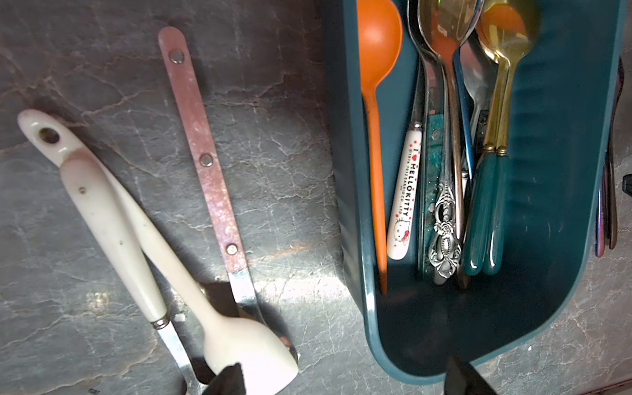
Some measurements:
In the real scene, the spot at (550,177) and the spot at (325,163) are separated by 155 millimetres, point to point.
The spot at (312,66) has a depth from the camera of 178 millimetres.
The distance from the spot at (450,121) to the spot at (325,282) is 129 millimetres.
The Euclidean distance from the spot at (575,391) to the spot at (312,66) measures 466 millimetres.
Seen from the camera, of the spot at (325,163) and the spot at (575,391) the further one is the spot at (575,391).
Measured from the camera, the spot at (325,282) is 210 millimetres away.
